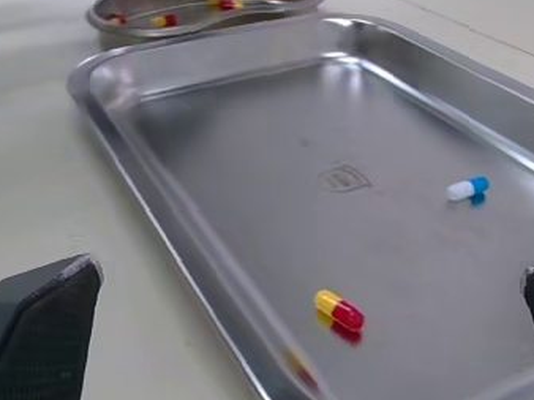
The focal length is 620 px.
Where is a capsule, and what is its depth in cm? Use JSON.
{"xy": [332, 305], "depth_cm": 21.5}
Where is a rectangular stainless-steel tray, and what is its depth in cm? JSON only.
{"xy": [289, 152], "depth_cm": 31.6}
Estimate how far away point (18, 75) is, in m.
0.406
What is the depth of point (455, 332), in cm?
21.4
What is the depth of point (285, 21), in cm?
39.4
